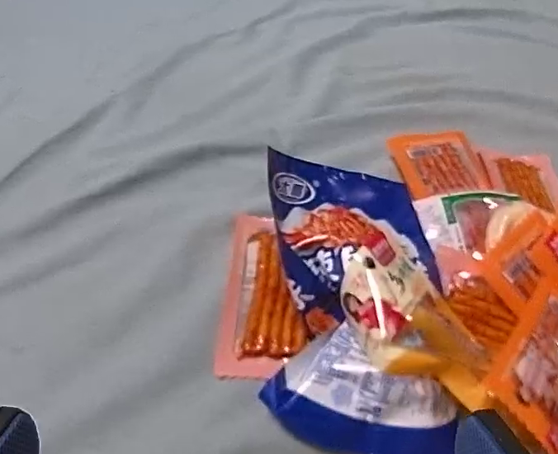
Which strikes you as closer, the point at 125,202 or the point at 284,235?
the point at 284,235

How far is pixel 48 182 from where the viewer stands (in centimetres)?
36.2

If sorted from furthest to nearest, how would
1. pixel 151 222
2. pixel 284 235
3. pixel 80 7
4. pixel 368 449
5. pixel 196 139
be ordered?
pixel 80 7, pixel 196 139, pixel 151 222, pixel 284 235, pixel 368 449

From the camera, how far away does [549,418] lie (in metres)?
0.179

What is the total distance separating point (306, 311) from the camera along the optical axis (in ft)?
0.851

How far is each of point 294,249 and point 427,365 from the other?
0.086m

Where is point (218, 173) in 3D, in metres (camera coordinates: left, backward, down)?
(0.042, -0.355, -0.037)

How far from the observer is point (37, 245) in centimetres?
32.0

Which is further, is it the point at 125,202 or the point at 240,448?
the point at 125,202

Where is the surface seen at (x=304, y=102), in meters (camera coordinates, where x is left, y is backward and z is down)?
(-0.021, -0.406, -0.101)

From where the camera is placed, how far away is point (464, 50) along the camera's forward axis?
0.458 m

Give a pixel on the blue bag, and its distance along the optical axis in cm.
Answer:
[345,312], 24.0 cm

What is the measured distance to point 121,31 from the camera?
1.759 ft

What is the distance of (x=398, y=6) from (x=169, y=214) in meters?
0.374

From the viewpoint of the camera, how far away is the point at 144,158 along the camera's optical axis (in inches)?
14.52

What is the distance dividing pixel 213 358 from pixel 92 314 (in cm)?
7.9

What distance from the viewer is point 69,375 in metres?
0.254

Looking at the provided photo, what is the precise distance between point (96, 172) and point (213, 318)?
0.532 ft
